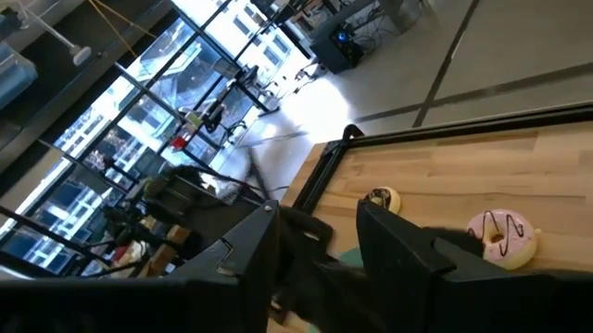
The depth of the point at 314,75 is 14.8 feet.
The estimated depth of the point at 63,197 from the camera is 11.9 feet.
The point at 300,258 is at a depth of 0.7 feet.
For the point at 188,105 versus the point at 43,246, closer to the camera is the point at 43,246.
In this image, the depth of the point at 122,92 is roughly 13.1 feet.
